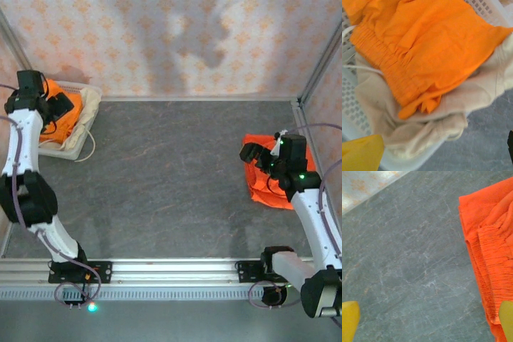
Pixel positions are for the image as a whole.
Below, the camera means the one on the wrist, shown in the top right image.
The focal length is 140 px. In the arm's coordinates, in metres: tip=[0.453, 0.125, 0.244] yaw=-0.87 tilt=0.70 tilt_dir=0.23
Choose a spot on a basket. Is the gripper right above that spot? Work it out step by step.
Basket: at (345, 107)
Spot straight below the gripper: (416, 121)
Offset right in the image ≈ -0.099 m
Offset up in the image ≈ 0.022 m
Image right, in the arm's axes = (cos(yaw), sin(yaw)) = (cos(-0.87), sin(-0.87)) = (0.645, -0.764)
Image up, in the arm's axes = (-sin(yaw), cos(yaw)) = (0.764, 0.645)
Move = offset right × image right + offset up × image up = -0.099 × (0.645, -0.764) + 0.022 × (0.764, 0.645) = (-0.047, 0.090) m
Target = tip + move = (0.453, 0.125) + (-0.047, 0.090) = (0.406, 0.215) m
Length of the move = √((-0.047)² + 0.090²) = 0.102 m
Lined up (within 0.02 m)? 0.102 ≥ 0.02, so no
